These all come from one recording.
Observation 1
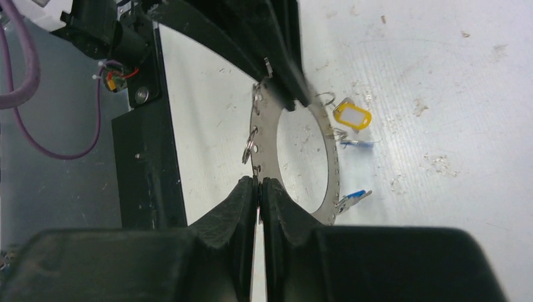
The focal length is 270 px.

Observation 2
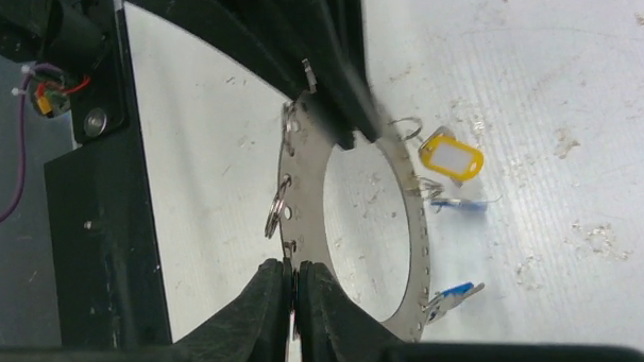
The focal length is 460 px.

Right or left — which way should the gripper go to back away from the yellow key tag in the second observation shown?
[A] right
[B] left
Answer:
B
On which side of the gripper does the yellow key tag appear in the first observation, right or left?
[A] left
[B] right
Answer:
B
